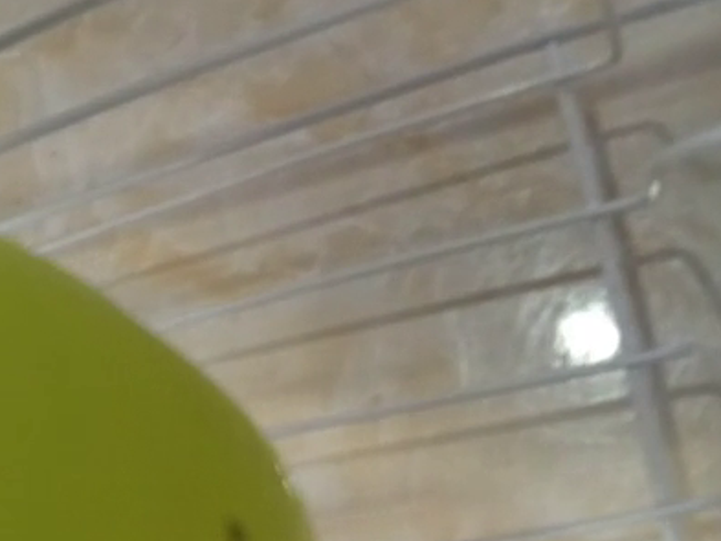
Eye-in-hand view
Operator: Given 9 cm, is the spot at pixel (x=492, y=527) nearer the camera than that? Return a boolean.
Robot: False
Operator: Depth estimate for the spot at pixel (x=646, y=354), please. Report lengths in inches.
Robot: 7.8 in.
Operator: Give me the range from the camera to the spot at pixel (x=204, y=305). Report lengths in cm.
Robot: 24.5 cm.
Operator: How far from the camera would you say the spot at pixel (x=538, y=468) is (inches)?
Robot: 8.0 in.
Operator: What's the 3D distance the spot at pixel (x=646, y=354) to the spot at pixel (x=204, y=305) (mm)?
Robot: 113 mm.
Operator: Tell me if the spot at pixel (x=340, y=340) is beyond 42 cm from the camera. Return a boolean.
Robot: False
